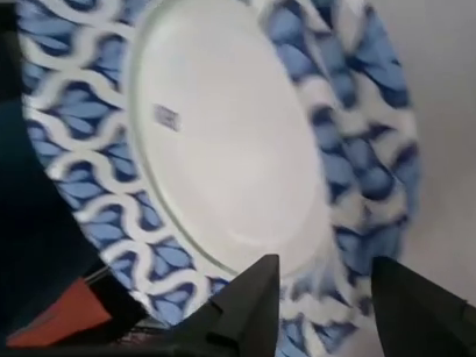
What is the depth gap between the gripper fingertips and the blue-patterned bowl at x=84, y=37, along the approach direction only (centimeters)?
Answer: 9.7 cm
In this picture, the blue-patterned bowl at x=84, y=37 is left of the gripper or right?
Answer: left
